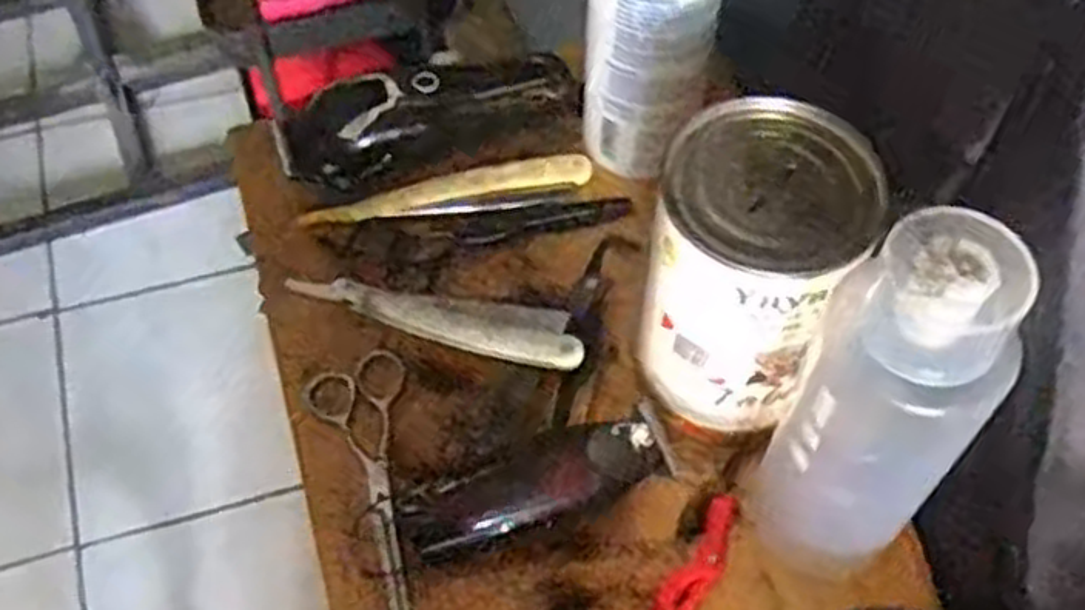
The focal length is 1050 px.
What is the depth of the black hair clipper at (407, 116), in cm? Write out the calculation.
Opposite edges: (282, 162), (566, 62)
Real span across the view ≈ 16.1 cm
Span in the image = √((566 − 282)² + (162 − 62)²) = 301 px
Distance = focal length × real span / span in the image = 1050 × 16.1 / 301 = 56.2 cm
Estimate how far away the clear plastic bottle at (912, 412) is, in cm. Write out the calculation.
Opposite edges: (1007, 226), (768, 546)
Real span across the view ≈ 14.4 cm
Span in the image = √((1007 − 768)² + (546 − 226)²) = 399 px
Distance = focal length × real span / span in the image = 1050 × 14.4 / 399 = 37.9 cm
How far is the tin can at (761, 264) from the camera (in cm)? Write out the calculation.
Opposite edges: (761, 95), (761, 430)
Real span across the view ≈ 13.9 cm
Span in the image = 430 − 95 = 335 px
Distance = focal length × real span / span in the image = 1050 × 13.9 / 335 = 43.6 cm
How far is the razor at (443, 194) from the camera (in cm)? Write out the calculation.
Opposite edges: (296, 220), (593, 171)
Real span across the view ≈ 16.2 cm
Span in the image = √((593 − 296)² + (220 − 171)²) = 301 px
Distance = focal length × real span / span in the image = 1050 × 16.2 / 301 = 56.5 cm
